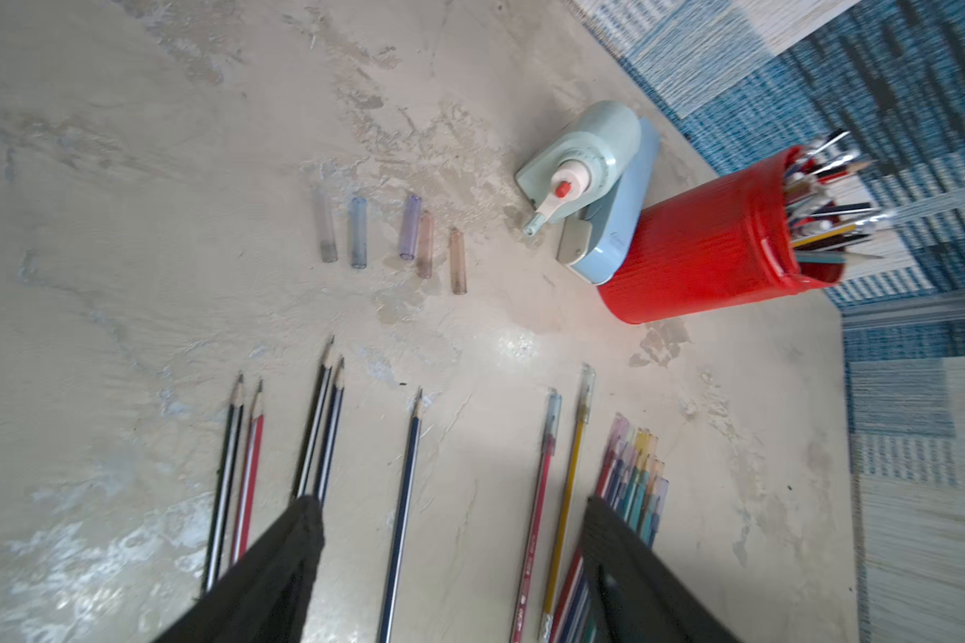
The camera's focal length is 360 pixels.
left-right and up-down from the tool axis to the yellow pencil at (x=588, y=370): right 12.1 cm, down 10.5 cm
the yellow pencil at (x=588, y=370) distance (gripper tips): 26.2 cm
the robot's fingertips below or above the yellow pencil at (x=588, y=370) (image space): below
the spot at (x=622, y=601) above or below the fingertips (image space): below
